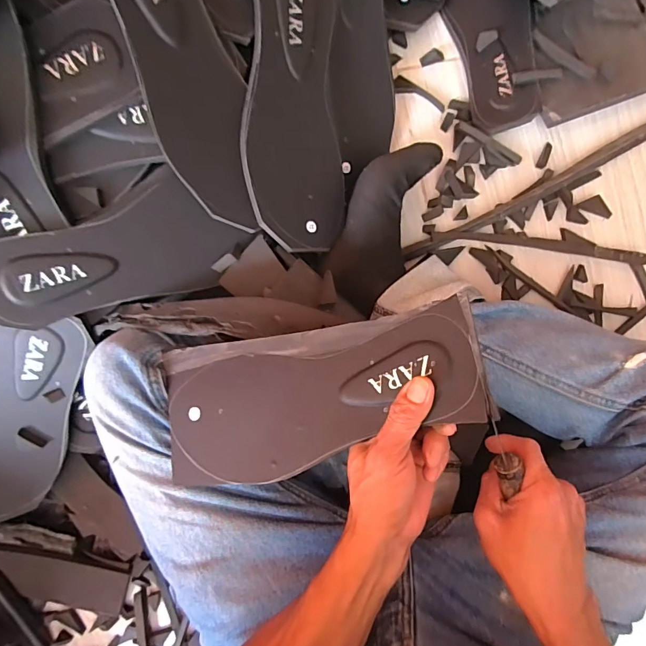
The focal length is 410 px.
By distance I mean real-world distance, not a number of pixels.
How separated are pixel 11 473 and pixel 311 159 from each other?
0.44 metres

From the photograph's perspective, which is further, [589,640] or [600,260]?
[600,260]

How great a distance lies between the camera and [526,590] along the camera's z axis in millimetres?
241

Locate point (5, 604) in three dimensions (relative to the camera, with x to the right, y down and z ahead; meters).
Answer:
(-0.346, 0.314, 0.458)

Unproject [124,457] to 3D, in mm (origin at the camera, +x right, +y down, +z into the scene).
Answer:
(-167, 119, 358)

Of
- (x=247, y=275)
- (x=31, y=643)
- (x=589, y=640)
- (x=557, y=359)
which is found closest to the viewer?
(x=589, y=640)

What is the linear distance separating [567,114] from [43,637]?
33.61 inches

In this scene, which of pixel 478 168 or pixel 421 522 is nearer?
pixel 421 522

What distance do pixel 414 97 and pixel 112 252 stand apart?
0.37m

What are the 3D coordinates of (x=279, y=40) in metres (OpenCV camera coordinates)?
(-0.034, -0.249, 0.403)

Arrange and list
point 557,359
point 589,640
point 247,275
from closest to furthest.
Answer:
point 589,640 < point 557,359 < point 247,275

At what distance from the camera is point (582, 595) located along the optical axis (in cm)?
23.8

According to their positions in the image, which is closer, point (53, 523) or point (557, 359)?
point (557, 359)

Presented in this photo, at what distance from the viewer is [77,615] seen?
487mm

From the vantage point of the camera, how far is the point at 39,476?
1.446 ft

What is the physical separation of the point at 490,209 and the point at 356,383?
1.036ft

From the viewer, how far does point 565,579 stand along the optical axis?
0.24 m

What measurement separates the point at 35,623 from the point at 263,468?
1.331 ft

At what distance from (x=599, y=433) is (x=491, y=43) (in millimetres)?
438

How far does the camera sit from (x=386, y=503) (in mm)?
250

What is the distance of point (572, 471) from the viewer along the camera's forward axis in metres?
0.34

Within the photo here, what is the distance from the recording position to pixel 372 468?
0.25 meters

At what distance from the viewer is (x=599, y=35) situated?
47.8cm
